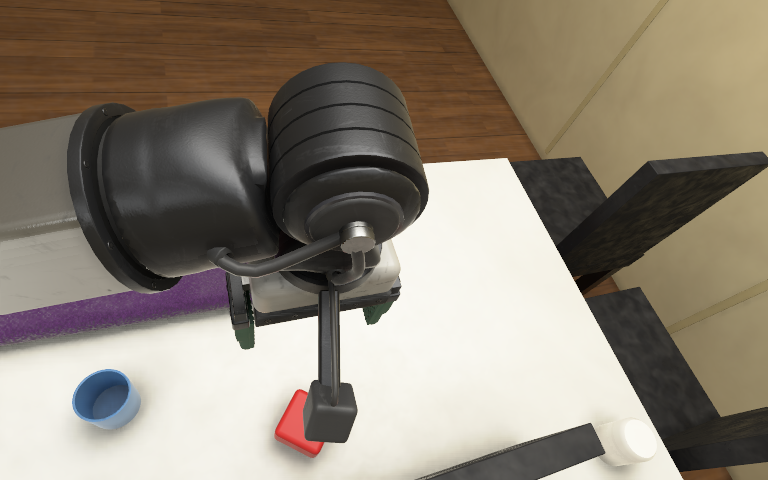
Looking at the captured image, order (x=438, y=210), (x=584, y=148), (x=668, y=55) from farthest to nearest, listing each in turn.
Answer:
(x=584, y=148)
(x=668, y=55)
(x=438, y=210)

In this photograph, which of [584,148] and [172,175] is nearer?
[172,175]

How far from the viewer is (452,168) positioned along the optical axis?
1.098 m

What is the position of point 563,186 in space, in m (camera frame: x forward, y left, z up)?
(1.542, -0.639, 0.190)

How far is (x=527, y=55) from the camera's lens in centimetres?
238.5

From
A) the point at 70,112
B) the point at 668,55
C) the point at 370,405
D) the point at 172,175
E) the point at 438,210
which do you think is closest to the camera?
the point at 172,175

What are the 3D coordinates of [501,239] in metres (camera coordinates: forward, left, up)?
(1.010, -0.274, 0.001)

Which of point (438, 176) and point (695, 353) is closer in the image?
point (438, 176)

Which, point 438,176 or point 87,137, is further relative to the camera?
point 438,176

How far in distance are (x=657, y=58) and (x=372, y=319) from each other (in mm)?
1895

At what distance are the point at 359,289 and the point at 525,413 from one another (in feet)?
2.134

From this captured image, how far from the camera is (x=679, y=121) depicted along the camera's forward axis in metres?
1.659

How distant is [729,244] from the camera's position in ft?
5.078

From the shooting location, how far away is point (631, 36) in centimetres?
180.0

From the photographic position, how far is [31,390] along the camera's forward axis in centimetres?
64.0

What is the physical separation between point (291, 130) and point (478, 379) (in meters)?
0.733

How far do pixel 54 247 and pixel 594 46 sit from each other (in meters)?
2.281

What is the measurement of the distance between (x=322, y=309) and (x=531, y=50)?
250.4 centimetres

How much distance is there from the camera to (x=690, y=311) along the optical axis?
171.0 cm

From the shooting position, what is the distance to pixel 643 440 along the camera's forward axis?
2.416 feet

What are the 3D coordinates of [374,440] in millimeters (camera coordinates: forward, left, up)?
(714, 16, -330)

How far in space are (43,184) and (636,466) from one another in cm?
96.7

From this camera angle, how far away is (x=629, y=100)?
6.051ft
